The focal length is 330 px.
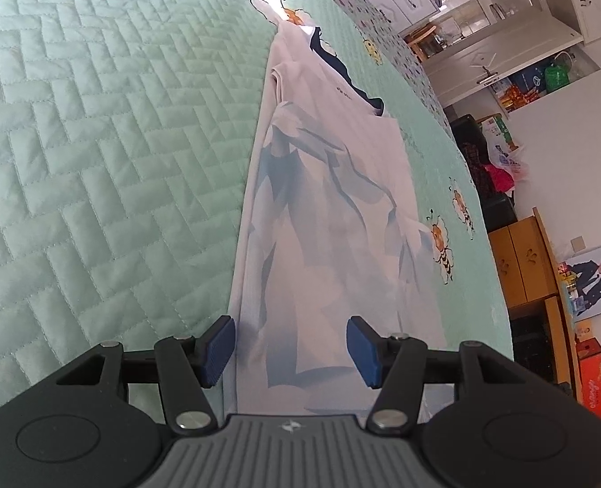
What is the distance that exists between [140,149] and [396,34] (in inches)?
57.26

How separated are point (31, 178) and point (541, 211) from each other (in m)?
2.067

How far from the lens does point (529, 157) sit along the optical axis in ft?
5.419

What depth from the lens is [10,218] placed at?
8.8cm

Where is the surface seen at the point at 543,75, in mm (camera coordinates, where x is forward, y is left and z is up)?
(1609, -1703, 1160)

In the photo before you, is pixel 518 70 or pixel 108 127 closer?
pixel 108 127

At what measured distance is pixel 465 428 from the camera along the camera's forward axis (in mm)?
54

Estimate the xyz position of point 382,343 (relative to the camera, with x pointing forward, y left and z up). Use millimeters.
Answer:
(105, -28, -34)

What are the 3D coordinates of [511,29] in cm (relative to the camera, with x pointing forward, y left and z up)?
(175.8, -164.9, 164.3)

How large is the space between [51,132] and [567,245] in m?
2.011

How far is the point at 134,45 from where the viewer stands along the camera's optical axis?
0.525ft

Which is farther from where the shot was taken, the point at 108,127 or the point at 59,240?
the point at 108,127

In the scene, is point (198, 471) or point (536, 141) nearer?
point (198, 471)

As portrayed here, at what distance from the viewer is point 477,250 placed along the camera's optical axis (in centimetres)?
67.6

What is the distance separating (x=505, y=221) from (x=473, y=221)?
29.53 inches

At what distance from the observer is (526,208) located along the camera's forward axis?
5.209ft

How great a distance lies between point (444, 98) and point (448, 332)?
222.0 cm

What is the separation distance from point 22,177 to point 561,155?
7.447ft

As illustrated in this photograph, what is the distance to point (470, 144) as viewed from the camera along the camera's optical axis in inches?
62.57

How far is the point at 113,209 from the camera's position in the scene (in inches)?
4.95

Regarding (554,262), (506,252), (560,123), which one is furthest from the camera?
(560,123)

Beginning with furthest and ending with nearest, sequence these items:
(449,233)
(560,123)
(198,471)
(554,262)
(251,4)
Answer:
(560,123)
(554,262)
(449,233)
(251,4)
(198,471)

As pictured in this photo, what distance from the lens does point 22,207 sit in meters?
0.093
